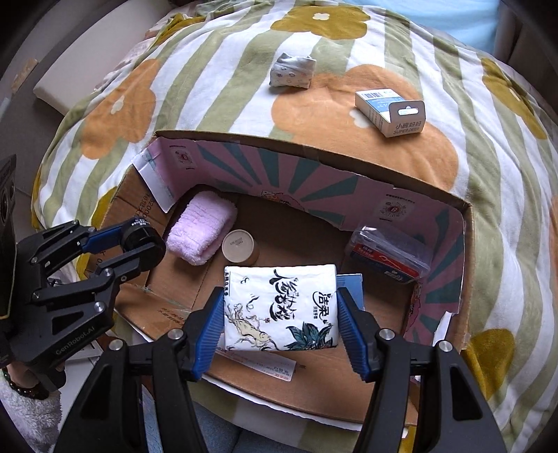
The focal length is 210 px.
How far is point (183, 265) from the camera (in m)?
0.265
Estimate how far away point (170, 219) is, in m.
0.281
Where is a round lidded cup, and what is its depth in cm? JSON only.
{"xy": [239, 246], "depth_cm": 22.0}
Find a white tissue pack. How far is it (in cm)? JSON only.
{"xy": [281, 307], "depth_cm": 10.6}
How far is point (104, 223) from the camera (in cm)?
18.0
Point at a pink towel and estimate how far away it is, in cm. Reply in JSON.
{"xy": [201, 227], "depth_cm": 22.7}
